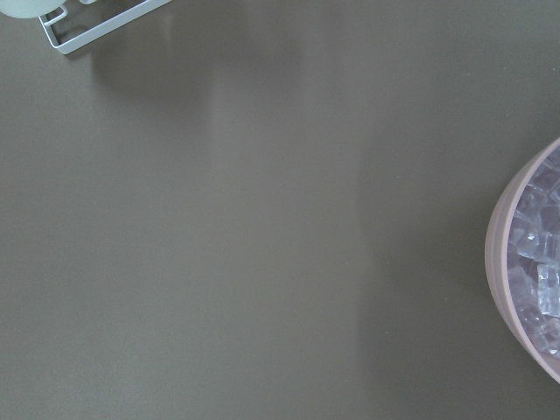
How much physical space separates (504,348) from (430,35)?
0.281 m

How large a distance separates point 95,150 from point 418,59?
302 mm

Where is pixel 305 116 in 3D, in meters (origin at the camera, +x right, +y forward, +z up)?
(0.023, 0.363, 0.085)

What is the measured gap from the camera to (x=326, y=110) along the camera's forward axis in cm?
36.3

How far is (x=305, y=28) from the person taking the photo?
1.199 ft

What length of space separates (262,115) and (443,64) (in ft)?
0.543

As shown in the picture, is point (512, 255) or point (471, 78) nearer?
point (512, 255)

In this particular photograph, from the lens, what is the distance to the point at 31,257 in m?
0.371

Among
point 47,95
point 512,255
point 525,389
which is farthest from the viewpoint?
point 47,95

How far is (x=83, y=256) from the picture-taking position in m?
0.369

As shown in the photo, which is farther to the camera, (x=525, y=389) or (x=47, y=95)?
(x=47, y=95)

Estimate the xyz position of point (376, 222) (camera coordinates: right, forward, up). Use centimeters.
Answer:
(8.5, 35.8, -0.9)

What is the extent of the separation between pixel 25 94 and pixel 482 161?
418 mm

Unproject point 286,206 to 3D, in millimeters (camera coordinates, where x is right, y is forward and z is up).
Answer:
(5, 362, 5)

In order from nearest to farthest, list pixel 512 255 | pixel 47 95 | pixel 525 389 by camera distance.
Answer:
pixel 512 255
pixel 525 389
pixel 47 95

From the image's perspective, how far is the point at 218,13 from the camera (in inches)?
14.54

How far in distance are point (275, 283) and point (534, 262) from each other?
0.661 feet

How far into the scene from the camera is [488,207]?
1.162 ft

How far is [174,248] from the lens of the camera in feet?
1.198

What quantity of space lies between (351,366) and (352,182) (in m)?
0.161

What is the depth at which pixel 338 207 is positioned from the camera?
1.181 ft

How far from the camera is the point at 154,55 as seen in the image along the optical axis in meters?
0.371
